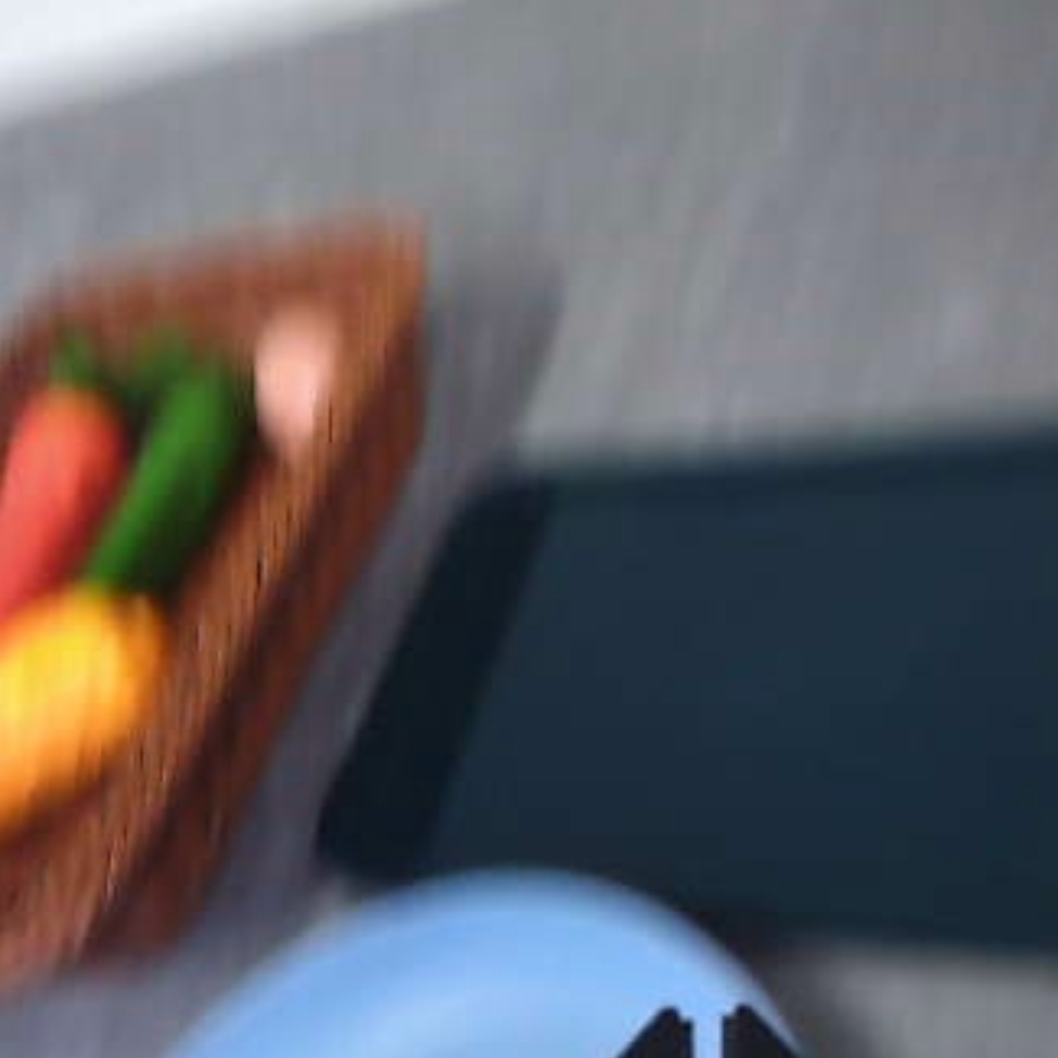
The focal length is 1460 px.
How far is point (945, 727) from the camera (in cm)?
36.0
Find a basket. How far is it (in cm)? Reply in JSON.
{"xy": [112, 874], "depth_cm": 37.0}
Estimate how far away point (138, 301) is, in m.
0.552
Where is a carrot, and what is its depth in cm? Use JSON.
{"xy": [63, 476], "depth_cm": 51.8}
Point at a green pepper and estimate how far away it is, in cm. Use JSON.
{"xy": [164, 515], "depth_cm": 49.3}
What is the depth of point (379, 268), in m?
0.496
